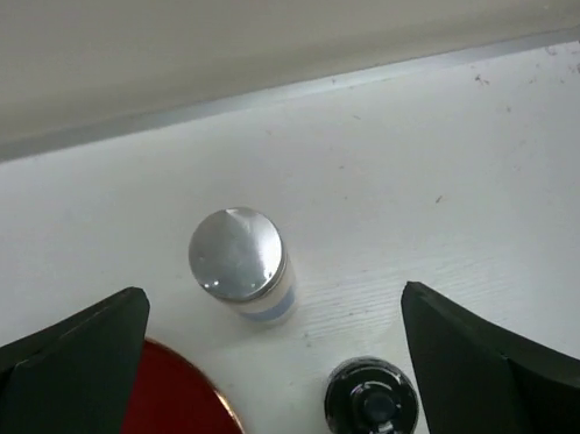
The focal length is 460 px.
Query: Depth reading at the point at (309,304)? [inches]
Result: 16.0 inches
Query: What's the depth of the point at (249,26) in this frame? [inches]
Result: 16.1 inches
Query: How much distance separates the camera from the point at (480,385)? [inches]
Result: 3.4 inches
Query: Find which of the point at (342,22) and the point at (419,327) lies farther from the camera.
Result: The point at (342,22)
